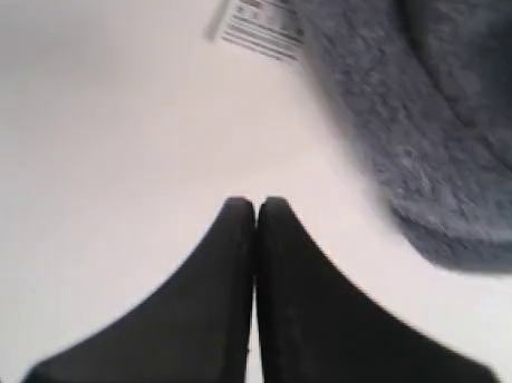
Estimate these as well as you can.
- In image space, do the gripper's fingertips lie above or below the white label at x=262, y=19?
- below
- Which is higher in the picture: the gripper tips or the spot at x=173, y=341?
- the gripper tips
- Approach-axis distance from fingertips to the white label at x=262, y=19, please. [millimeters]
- 81 millimeters
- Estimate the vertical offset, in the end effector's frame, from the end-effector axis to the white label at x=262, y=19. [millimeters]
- up by 39 millimeters
